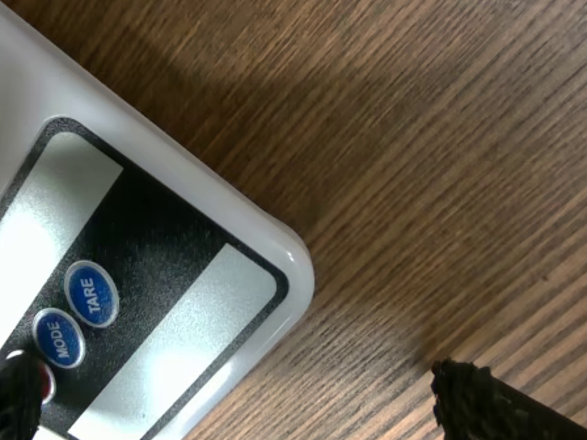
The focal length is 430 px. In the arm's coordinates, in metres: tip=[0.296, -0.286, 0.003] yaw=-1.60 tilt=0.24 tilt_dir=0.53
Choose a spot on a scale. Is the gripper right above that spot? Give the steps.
Scale: at (45, 236)
Spot straight below the gripper: (243, 381)
Error right in the picture ≈ -0.038 m
Error up in the picture ≈ 0.034 m
Picture right, in the arm's axes = (cos(yaw), sin(yaw)) = (cos(-1.60), sin(-1.60)) = (-0.029, -1.000)
Picture up, in the arm's axes = (-sin(yaw), cos(yaw)) = (1.000, -0.029)
Move = error right · picture right + error up · picture up = -0.038 · (-0.029, -1.000) + 0.034 · (1.000, -0.029) = (0.035, 0.037) m
Goal = tip + move = (0.296, -0.286) + (0.035, 0.037) = (0.331, -0.249) m
Length of the move = √(0.035² + 0.037²) = 0.051 m
Lined up (within 0.02 m)? 0.051 ≥ 0.02, so no
